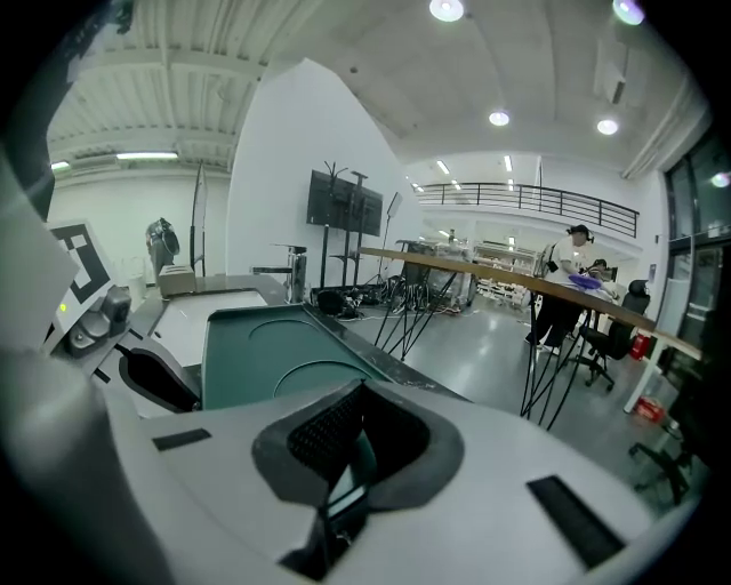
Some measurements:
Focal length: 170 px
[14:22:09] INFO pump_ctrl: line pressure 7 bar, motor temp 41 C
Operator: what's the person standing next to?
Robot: a long wooden table
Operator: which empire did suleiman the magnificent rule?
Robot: he ruled the ottoman empire.
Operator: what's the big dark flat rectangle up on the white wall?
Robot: a wall-mounted screen
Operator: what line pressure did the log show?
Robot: 7 bar
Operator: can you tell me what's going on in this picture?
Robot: it's a fisheye view from a gripper in a bright, high-ceilinged workspace, with a green tray-like object in front, a long wooden table and someone standing in the background.
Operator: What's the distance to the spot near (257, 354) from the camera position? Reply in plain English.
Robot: The distance from the camera to the spot near (257, 354) is 0.15 m.
